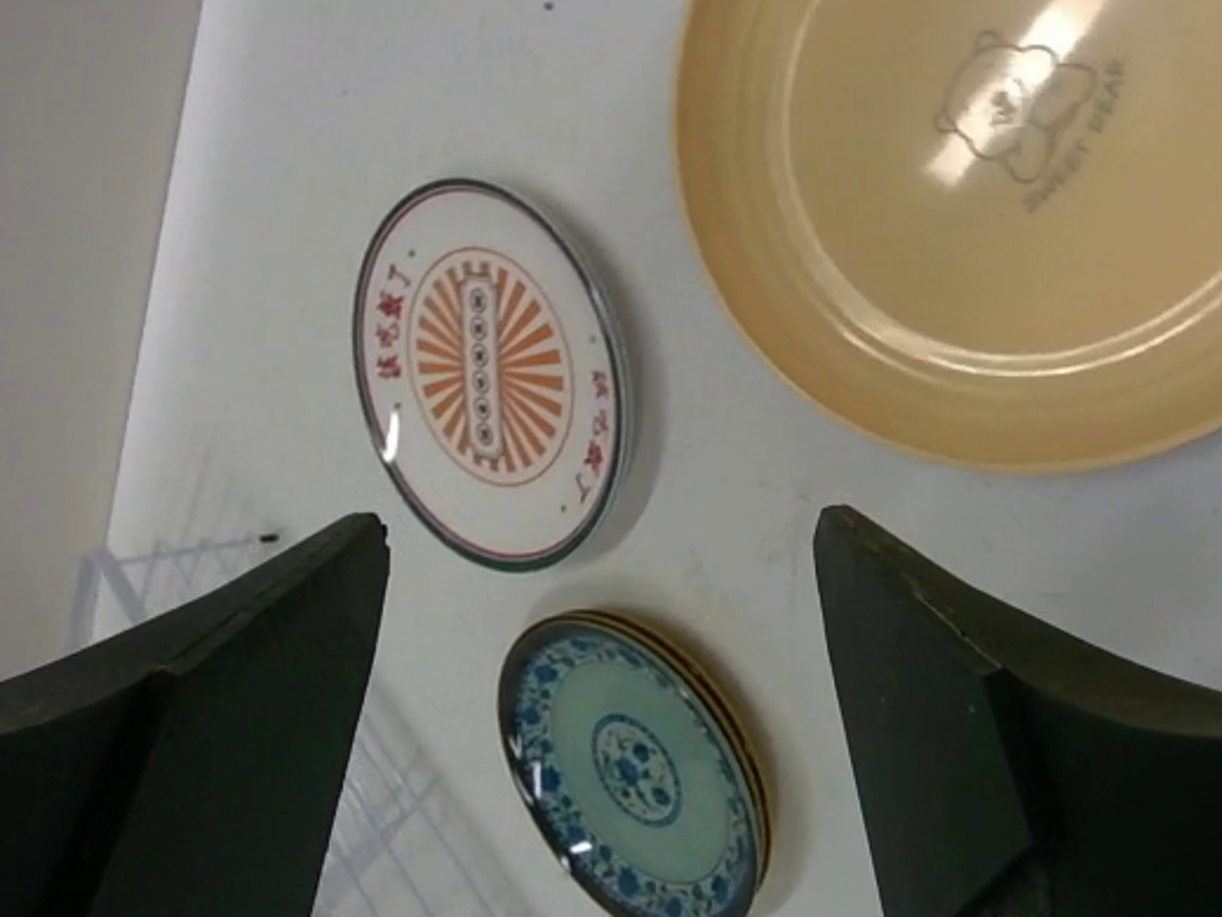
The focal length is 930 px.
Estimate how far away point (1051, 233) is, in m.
0.26
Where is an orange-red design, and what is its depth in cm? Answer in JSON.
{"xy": [489, 356], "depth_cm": 42.3}
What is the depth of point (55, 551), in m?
0.78
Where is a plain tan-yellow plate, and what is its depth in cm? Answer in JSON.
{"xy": [1028, 106], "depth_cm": 25.7}
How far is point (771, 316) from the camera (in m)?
0.30
